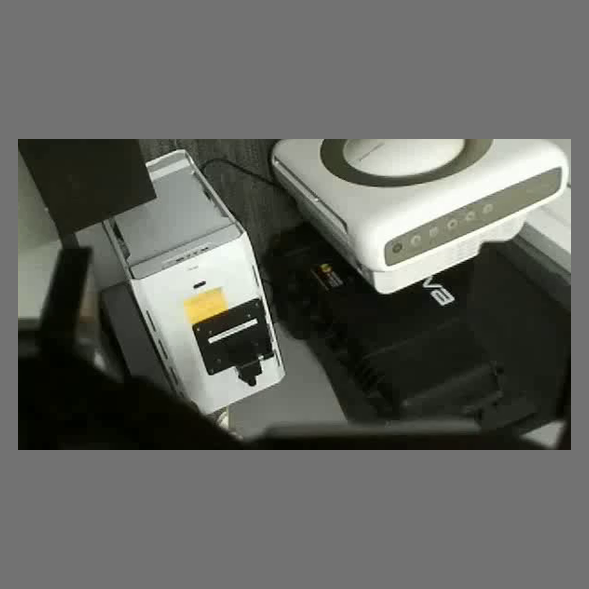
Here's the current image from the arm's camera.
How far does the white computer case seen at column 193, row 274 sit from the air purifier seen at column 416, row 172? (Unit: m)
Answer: 0.47
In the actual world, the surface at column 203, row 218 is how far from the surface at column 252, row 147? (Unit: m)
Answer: 0.34
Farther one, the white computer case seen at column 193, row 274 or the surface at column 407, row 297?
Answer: surface at column 407, row 297
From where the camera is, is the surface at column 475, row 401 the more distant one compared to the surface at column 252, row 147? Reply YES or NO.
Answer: NO
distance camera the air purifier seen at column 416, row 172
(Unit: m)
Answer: 1.32
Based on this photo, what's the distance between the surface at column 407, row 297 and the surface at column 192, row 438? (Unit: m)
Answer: 1.36
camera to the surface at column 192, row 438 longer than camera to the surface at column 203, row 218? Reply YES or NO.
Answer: NO
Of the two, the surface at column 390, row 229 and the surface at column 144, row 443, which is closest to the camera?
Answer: surface at column 144, row 443
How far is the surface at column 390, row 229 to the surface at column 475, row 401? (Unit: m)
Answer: 0.35
